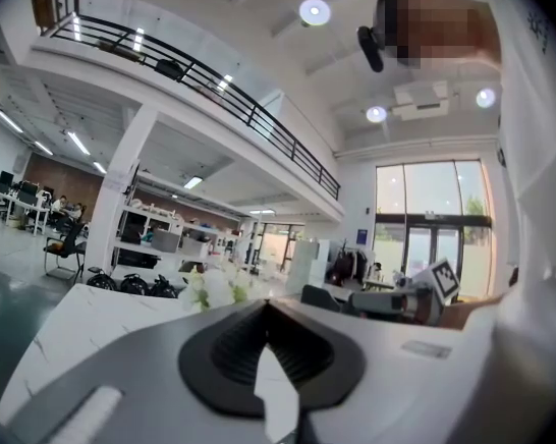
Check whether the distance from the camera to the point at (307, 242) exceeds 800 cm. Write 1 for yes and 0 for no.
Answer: 0
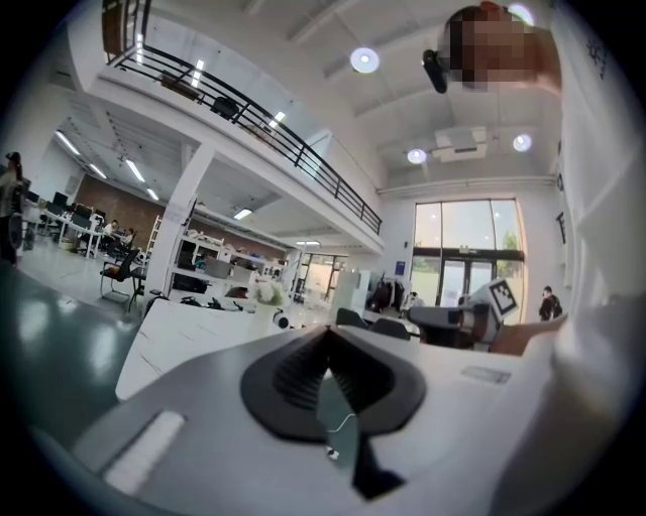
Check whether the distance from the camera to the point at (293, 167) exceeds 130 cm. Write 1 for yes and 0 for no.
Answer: 1
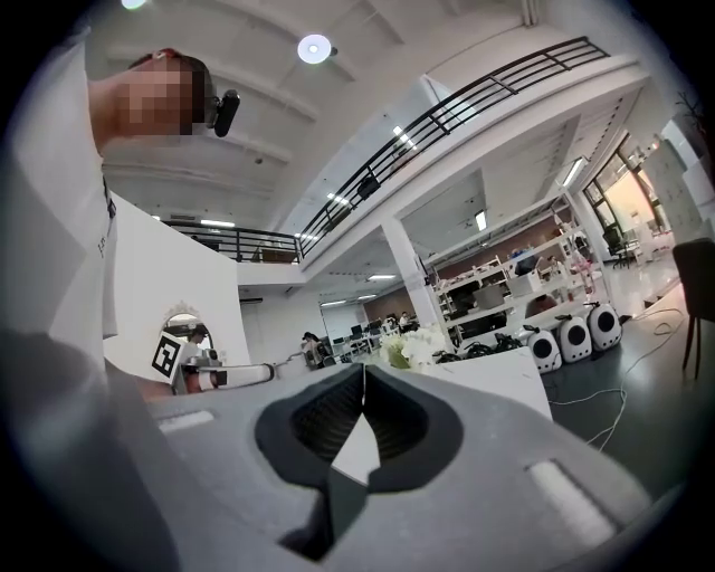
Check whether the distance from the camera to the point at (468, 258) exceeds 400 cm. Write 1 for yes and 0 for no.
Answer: 1
